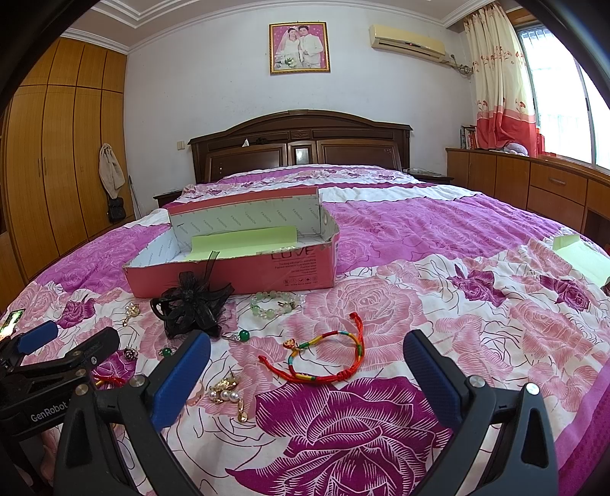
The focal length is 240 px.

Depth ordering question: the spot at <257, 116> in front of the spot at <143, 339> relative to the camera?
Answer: Nope.
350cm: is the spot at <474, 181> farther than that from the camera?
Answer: Nope.
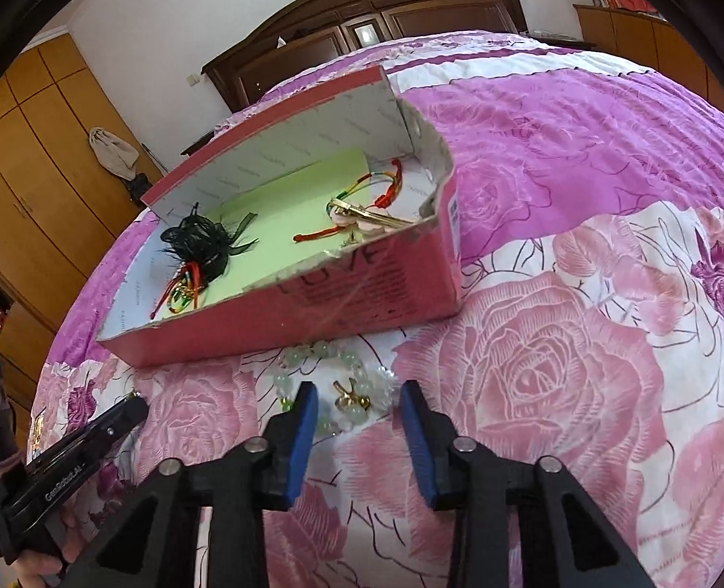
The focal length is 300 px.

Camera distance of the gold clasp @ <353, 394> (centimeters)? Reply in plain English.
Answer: The gold clasp @ <353, 394> has a depth from the camera of 12cm.
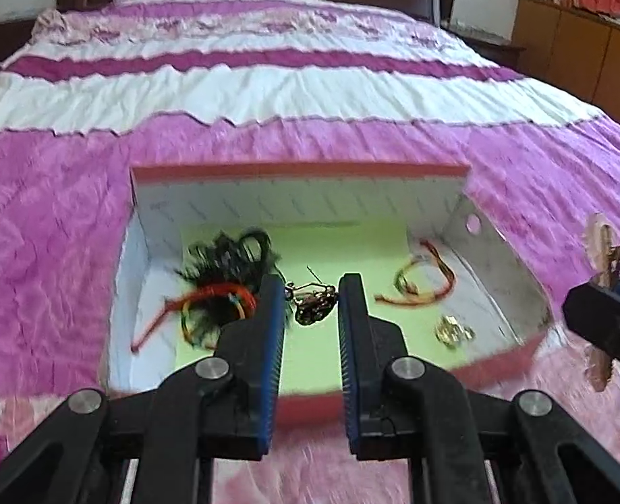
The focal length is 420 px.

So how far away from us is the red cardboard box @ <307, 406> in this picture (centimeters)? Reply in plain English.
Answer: Relative to the camera, the red cardboard box @ <307, 406> sits at a depth of 20cm.
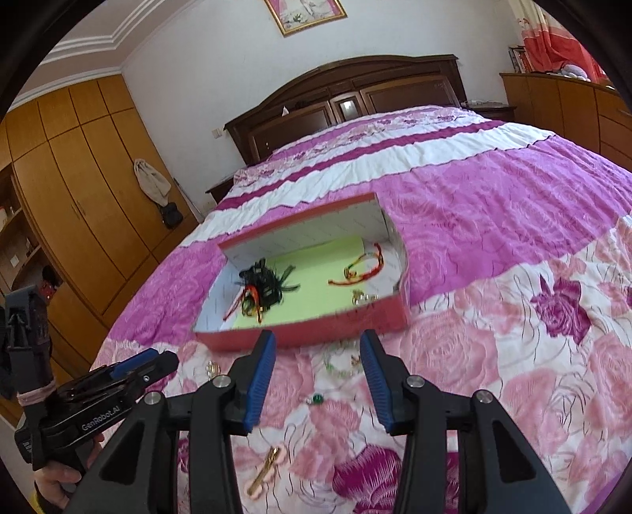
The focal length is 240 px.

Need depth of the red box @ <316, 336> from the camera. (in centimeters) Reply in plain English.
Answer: The distance from the camera to the red box @ <316, 336> comes out to 24cm.
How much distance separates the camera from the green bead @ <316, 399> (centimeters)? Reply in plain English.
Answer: By my estimate, the green bead @ <316, 399> is 21cm from the camera.
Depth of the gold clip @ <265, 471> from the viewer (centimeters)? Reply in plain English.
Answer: The gold clip @ <265, 471> lies at roughly 16cm from the camera.
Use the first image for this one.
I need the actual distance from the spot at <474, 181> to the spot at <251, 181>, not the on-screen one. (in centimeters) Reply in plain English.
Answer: The segment joining the spot at <474, 181> and the spot at <251, 181> has a length of 183cm.
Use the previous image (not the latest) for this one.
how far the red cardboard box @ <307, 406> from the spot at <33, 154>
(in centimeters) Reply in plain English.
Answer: Measured in 3D, the distance from the red cardboard box @ <307, 406> to the spot at <33, 154> is 45cm.
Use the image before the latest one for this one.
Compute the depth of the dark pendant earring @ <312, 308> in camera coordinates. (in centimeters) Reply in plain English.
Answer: The dark pendant earring @ <312, 308> has a depth from the camera of 13cm.
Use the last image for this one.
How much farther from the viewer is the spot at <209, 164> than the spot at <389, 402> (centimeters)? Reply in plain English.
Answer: The front-to-back separation from the spot at <389, 402> back to the spot at <209, 164> is 194cm.
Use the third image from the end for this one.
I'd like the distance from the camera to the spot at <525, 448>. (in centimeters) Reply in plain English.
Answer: Measured from the camera, the spot at <525, 448> is 8cm away.
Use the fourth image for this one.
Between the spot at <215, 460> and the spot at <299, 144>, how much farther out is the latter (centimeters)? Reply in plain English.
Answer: Relative to the spot at <215, 460>, the spot at <299, 144> is further back by 139cm.
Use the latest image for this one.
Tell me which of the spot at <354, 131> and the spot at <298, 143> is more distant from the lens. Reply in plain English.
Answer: Of the pair the spot at <354, 131> and the spot at <298, 143>, the one farther out is the spot at <298, 143>.
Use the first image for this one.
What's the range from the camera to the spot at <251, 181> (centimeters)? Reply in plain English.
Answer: Along the camera's viewing axis, the spot at <251, 181> is 146cm out.
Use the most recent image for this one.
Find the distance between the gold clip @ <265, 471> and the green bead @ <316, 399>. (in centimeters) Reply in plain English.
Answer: The actual distance between the gold clip @ <265, 471> and the green bead @ <316, 399> is close to 9cm.
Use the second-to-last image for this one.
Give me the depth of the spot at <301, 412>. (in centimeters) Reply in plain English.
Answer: The spot at <301, 412> has a depth from the camera of 21cm.
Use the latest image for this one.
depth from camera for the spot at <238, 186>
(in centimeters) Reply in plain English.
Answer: The depth of the spot at <238, 186> is 130cm.
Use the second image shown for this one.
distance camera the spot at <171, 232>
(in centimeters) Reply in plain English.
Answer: The z-distance from the camera to the spot at <171, 232> is 21cm.
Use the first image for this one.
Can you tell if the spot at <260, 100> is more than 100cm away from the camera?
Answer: Yep.
